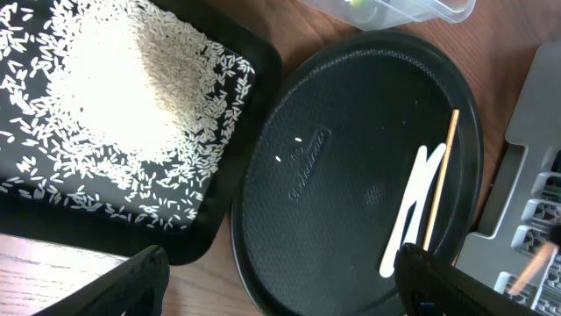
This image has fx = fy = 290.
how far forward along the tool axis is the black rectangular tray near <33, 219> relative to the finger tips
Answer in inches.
3.5
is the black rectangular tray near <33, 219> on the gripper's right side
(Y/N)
N
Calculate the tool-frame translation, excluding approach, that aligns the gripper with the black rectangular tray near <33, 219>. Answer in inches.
left by 6.9, down by 2.1
